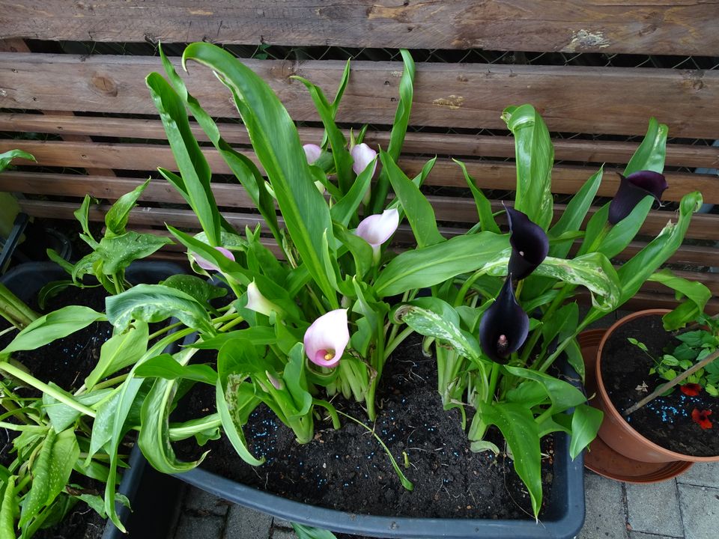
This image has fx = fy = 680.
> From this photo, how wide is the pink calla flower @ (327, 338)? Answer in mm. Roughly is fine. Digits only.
51
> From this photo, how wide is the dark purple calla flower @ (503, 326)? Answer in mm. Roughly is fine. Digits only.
55
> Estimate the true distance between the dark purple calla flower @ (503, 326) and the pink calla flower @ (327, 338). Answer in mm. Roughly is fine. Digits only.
214
